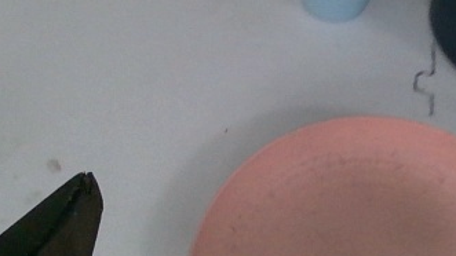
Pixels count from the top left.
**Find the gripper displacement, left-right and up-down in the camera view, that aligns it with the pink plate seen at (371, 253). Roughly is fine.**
6 cm right; 20 cm down.

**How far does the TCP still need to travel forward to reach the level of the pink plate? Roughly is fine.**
16 cm.

